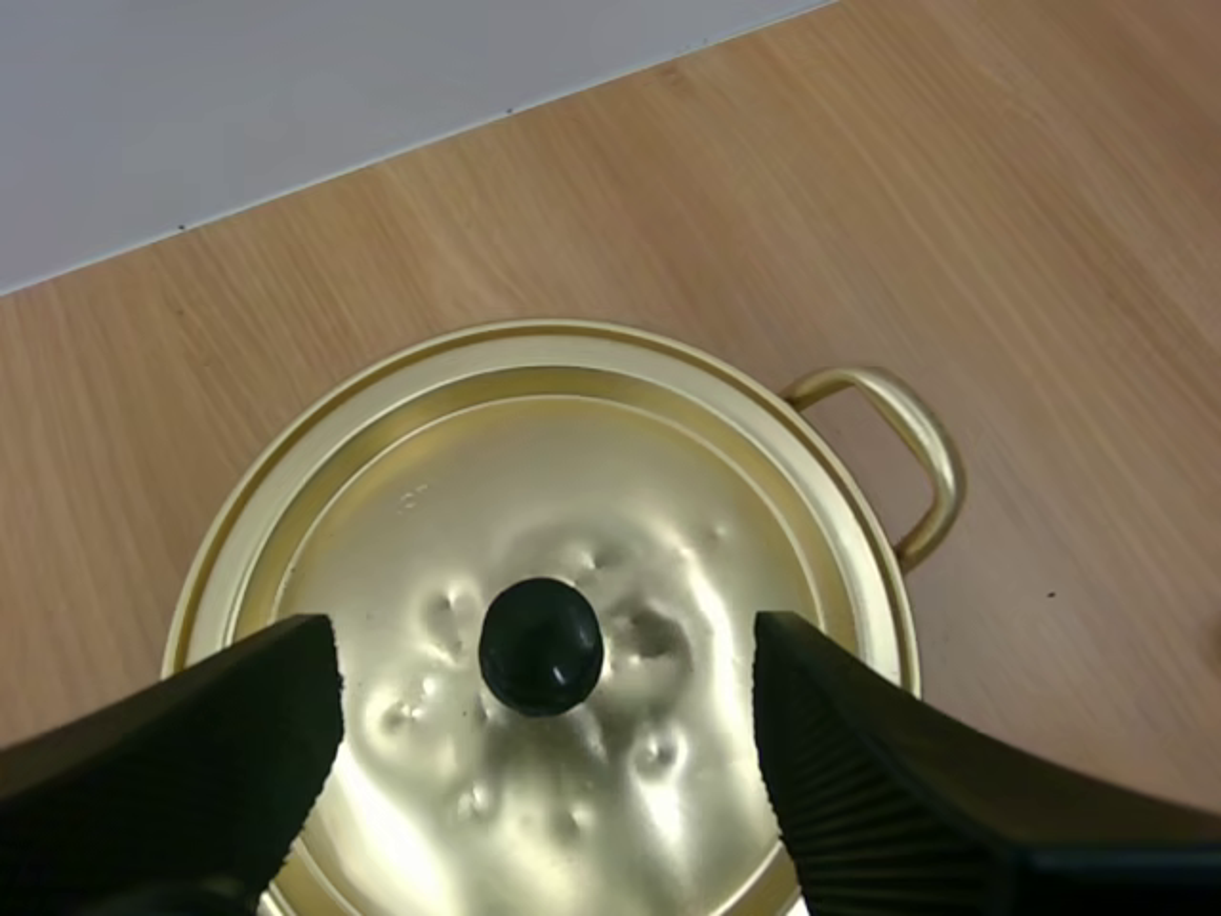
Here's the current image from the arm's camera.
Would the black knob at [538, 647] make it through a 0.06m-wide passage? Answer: Yes.
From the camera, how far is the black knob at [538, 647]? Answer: 15.8cm.
